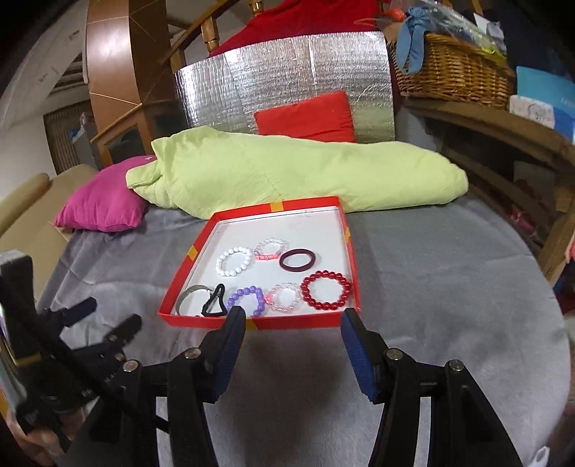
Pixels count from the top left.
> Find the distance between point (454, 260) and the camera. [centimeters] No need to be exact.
Along the camera's viewing axis, point (454, 260) is 28 centimeters out.
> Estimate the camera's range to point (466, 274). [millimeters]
From the viewpoint of this photo, point (466, 274) is 252 millimeters away.
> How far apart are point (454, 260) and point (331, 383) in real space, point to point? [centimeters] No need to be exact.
Between point (454, 260) and point (331, 383), the distance is 26 centimeters.
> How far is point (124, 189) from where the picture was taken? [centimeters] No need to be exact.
From where the picture was taken, point (124, 189) is about 51 centimeters away.
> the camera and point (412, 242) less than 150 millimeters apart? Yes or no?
no
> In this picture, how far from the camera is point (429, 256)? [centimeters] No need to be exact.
The estimated depth of point (429, 256) from the camera is 30 centimeters.
